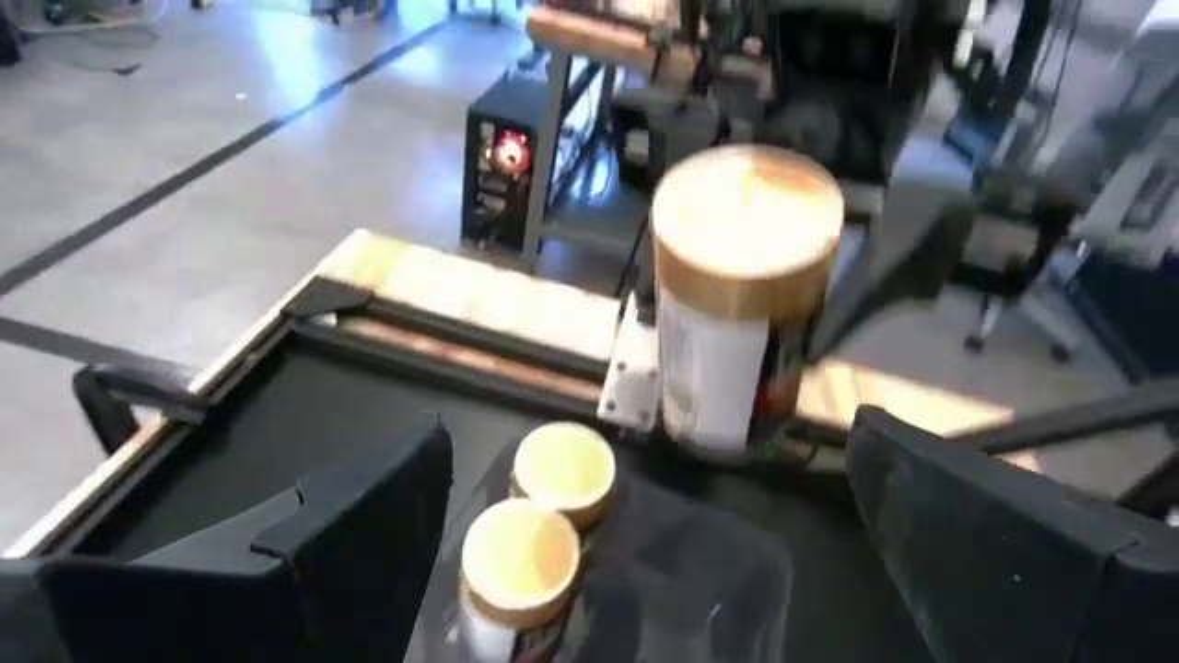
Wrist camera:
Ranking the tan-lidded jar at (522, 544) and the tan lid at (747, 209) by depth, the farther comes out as the tan-lidded jar.
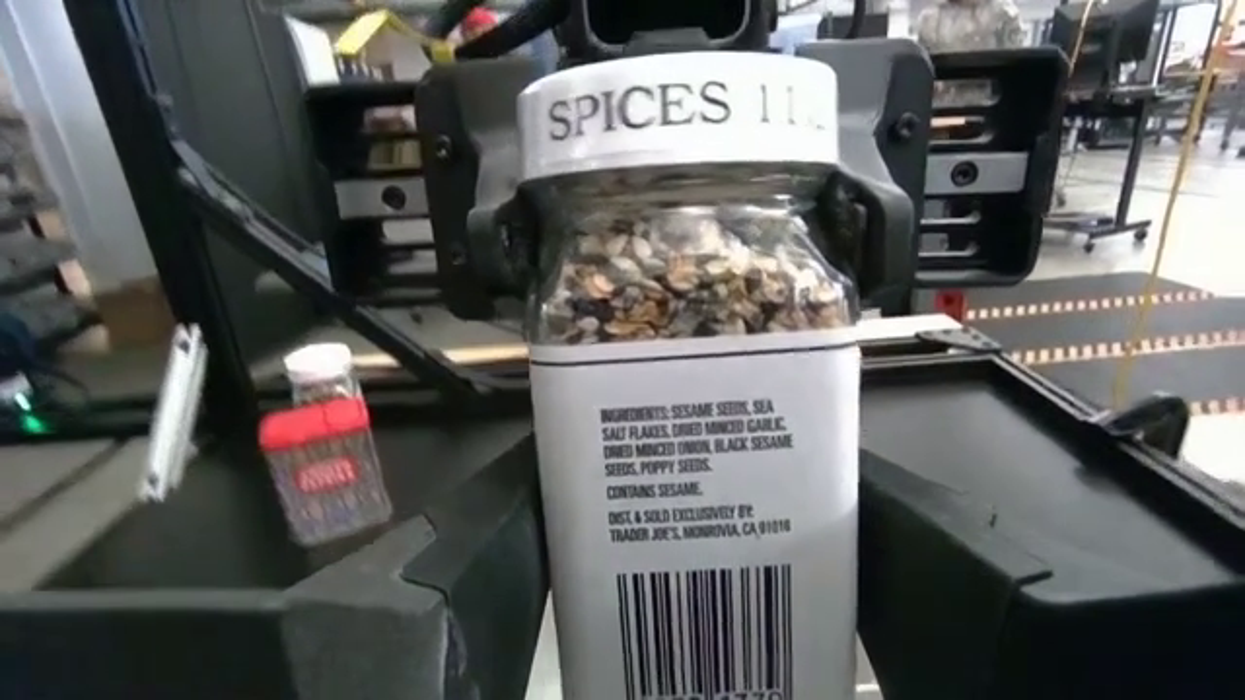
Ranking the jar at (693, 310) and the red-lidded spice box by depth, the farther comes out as the red-lidded spice box.
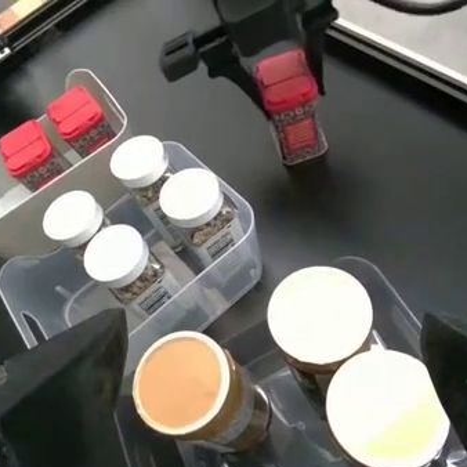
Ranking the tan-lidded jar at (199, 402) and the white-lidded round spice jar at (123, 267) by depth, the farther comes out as the white-lidded round spice jar.
